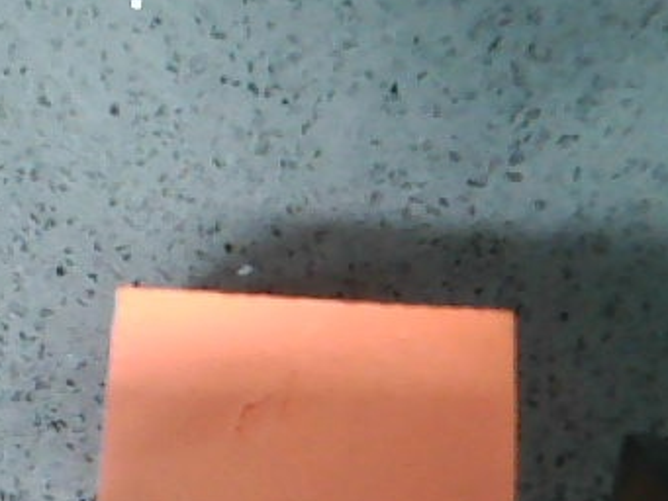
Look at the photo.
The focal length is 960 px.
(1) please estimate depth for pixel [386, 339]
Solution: About 0.145 meters from the camera.
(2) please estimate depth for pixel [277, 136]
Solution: About 0.208 meters from the camera.
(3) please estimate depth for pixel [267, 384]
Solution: About 0.143 meters from the camera.
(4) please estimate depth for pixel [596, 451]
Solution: About 0.206 meters from the camera.
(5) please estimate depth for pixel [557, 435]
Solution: About 0.206 meters from the camera.
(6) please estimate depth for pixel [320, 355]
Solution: About 0.144 meters from the camera.
